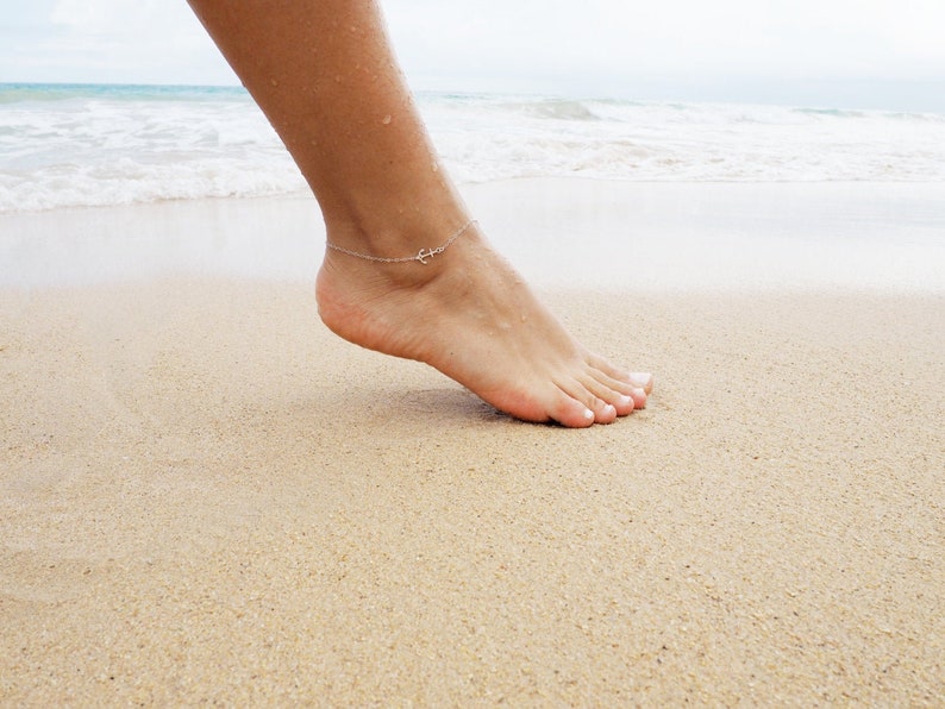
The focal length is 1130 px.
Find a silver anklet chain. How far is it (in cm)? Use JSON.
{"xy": [407, 258], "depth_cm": 71.8}
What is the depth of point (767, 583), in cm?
53.3
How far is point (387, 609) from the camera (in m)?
0.524
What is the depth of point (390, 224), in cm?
69.7
